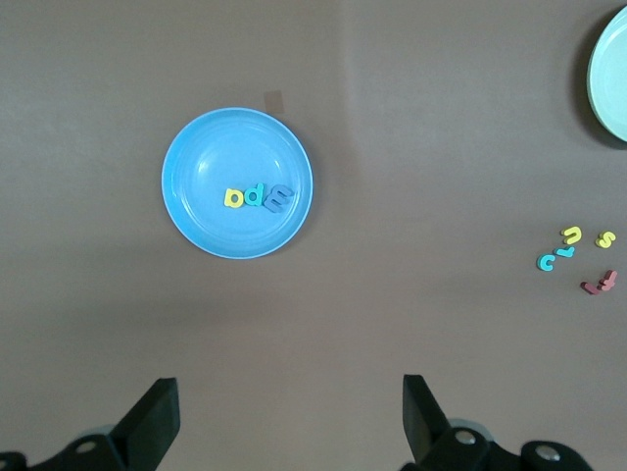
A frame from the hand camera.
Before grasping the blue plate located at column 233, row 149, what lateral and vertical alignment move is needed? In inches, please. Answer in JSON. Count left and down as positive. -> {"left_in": 4.0, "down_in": -6.0}
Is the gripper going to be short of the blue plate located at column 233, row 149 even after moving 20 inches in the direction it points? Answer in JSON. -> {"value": false}
